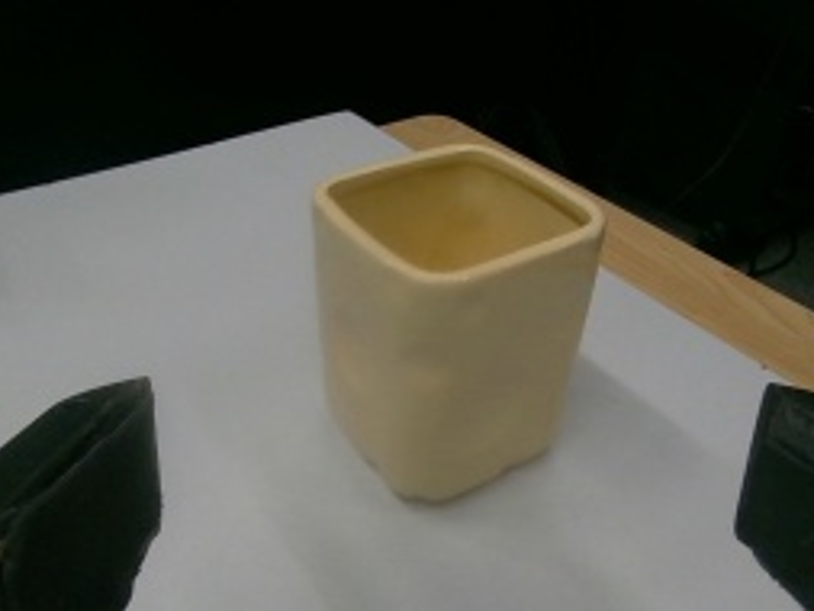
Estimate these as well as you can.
| gripper opening for the cream square cup | 0.10 m |
| distance camera to the cream square cup | 0.30 m |
